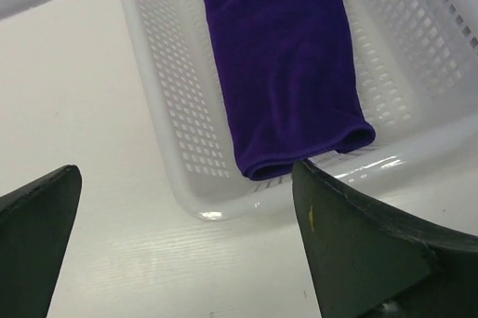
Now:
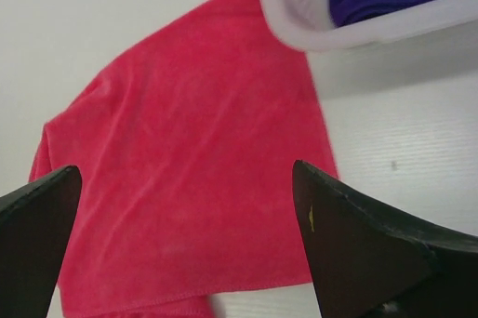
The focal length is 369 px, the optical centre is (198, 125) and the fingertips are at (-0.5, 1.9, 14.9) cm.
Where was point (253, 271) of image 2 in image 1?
out of view
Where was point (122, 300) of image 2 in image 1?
out of view
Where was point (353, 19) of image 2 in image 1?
[253, 171]
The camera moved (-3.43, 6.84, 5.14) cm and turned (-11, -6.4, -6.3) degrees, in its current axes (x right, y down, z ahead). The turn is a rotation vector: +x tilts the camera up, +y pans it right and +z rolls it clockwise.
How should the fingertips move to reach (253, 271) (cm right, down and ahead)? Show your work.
Same point in image 1: out of view, so can't triangulate
Estimated depth ~ 31.8 cm
Right of the camera = (x - centre x) * depth / focal length = (253 - 198) * 31.8 / 369 = 4.7 cm
Down from the camera = (y - centre y) * depth / focal length = (271 - 125) * 31.8 / 369 = 12.6 cm
From the fingertips = (right, down, depth) - fingertips = (4.7, 12.6, 31.8) - (-0.5, 1.9, 14.9) = (5.2, 10.7, 16.9) cm
Between the fingers? no
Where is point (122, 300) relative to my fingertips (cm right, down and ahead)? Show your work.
Same point in image 1: out of view, so can't triangulate
Estimated depth ~ 35.5 cm
Right of the camera ~ -7.4 cm
Down from the camera ~ 17.0 cm
From the fingertips = (right, down, depth) - fingertips = (-7.4, 17.0, 35.5) - (-0.5, 1.9, 14.9) = (-6.9, 15.1, 20.6) cm
Between the fingers? no
